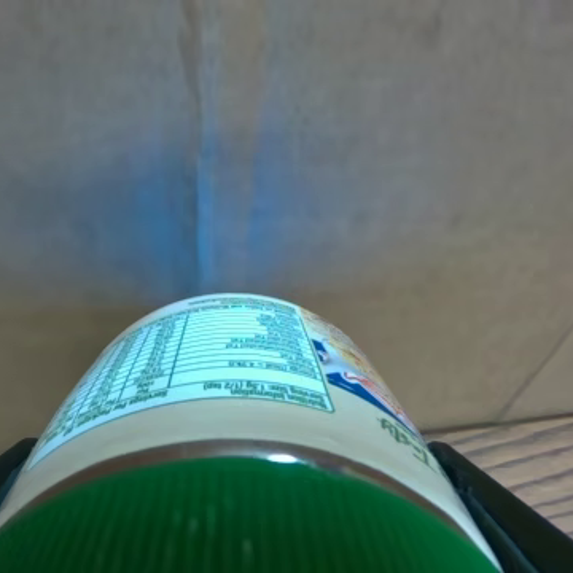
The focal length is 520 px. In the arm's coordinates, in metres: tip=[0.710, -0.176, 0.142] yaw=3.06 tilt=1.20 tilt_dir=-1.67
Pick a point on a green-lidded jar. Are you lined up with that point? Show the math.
Green-lidded jar: pixel (233, 459)
Where the gripper would land if lowered vertically: (223, 470)
Offset right in the picture ≈ 0.000 m
Offset up in the picture ≈ -0.014 m, after correcting for the viewing angle (in raw pixels, the point is above the landing spot)
Picture right, in the arm's axes = (cos(yaw), sin(yaw)) = (cos(3.06), sin(3.06)) = (-0.997, 0.082)
Picture up, in the arm's axes = (-sin(yaw), cos(yaw)) = (-0.082, -0.997)
Move = offset right × picture right + offset up × picture up = 0.000 × (-0.997, 0.082) + (-0.014) × (-0.082, -0.997) = (0.001, 0.014) m
Goal = tip + move = (0.710, -0.176) + (0.001, 0.014) = (0.711, -0.162) m
Length of the move = √(0.001² + 0.014²) = 0.014 m
Lined up (within 0.02 m)? 0.014 < 0.02, so yes
